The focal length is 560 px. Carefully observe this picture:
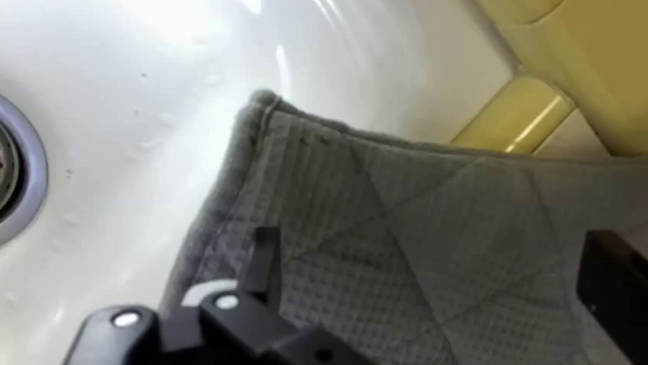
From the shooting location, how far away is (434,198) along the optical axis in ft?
0.579

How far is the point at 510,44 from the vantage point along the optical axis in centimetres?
22.0

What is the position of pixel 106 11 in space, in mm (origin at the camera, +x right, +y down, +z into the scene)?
(-126, -99, 326)

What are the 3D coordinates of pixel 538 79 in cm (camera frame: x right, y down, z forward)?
(8.4, -4.0, 22.0)

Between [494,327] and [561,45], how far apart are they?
4.09 inches

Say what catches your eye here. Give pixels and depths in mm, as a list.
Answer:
- mitt (380,200): 173 mm

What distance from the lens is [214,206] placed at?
15.9 cm

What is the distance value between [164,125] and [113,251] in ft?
0.287

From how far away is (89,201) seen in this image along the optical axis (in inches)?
13.93

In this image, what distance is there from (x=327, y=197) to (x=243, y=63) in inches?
7.73

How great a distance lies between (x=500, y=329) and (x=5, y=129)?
1.010 feet

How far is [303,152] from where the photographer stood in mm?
166

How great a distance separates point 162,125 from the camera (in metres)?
0.349

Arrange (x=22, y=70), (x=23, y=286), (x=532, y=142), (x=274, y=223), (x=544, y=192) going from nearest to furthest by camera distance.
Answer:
(x=274, y=223) < (x=544, y=192) < (x=532, y=142) < (x=22, y=70) < (x=23, y=286)

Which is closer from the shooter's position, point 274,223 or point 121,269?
point 274,223

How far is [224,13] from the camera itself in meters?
0.333

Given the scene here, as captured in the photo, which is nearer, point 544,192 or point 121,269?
point 544,192

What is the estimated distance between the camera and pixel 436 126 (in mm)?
230
